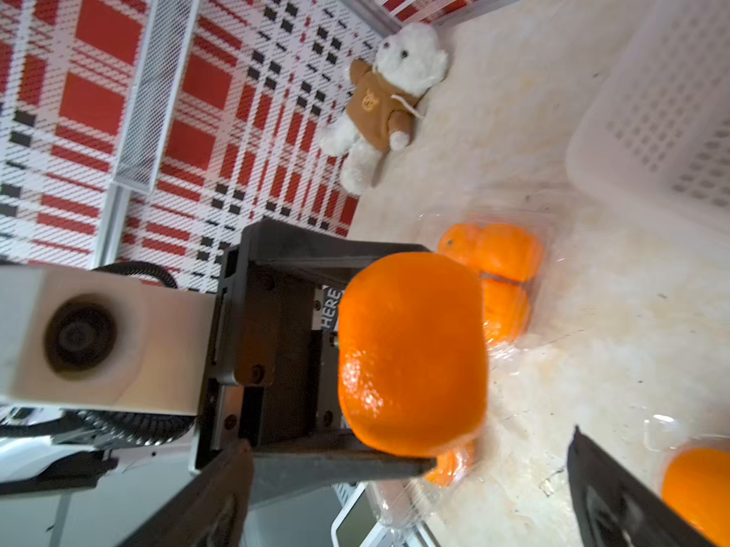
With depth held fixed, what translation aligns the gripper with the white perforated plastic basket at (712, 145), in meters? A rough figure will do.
0.27 metres right and 0.06 metres up.

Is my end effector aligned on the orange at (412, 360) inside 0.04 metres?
Yes.

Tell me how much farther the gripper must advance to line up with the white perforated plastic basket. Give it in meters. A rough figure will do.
0.23 metres.

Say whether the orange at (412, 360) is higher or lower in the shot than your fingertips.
Higher.

